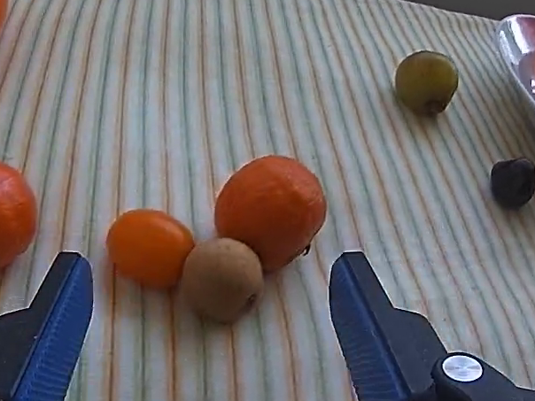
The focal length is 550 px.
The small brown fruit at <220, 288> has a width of 2.4 cm.
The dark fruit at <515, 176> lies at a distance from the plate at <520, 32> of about 14.3 cm.
